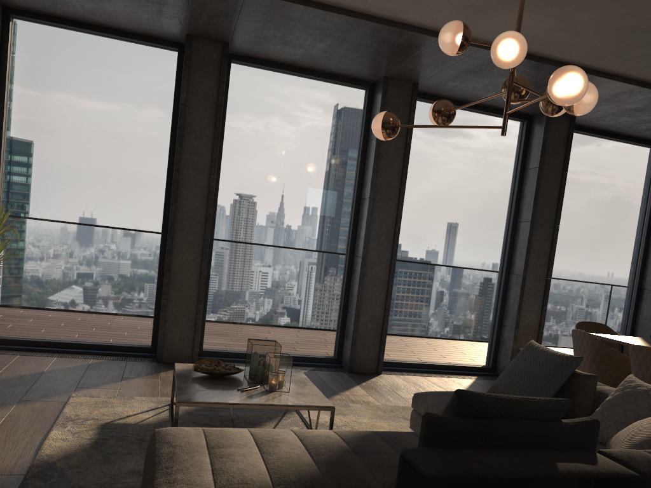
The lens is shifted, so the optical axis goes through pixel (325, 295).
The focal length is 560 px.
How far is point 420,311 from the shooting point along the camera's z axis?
248 inches

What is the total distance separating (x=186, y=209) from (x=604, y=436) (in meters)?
3.89

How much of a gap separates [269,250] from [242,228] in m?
0.35

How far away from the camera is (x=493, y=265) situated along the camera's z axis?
21.3ft

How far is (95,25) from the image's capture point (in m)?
5.07

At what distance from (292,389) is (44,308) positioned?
293 centimetres

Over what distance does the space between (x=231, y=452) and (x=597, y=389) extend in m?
2.39

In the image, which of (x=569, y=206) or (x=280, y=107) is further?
(x=569, y=206)

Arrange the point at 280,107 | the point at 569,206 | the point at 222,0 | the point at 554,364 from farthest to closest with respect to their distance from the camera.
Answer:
the point at 569,206 > the point at 280,107 > the point at 222,0 > the point at 554,364

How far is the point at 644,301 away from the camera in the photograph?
6.97 m

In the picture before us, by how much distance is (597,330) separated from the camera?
5.59 metres

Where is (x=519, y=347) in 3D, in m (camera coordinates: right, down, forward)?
(2.21, 0.59, 6.38)

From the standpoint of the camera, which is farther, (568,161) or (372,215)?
(568,161)

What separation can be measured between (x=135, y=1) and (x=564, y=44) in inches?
134

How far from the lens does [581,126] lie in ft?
21.5

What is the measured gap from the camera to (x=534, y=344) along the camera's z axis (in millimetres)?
3861

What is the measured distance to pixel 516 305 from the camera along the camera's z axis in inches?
249

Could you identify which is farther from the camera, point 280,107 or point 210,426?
point 280,107

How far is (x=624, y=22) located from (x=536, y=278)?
299cm

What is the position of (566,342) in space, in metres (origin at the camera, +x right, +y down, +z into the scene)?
(2.95, 0.57, 6.87)

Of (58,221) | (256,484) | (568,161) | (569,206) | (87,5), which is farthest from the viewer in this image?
(569,206)

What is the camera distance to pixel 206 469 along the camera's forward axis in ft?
7.07

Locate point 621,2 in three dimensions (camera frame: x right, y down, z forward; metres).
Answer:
(1.92, -1.90, 3.64)
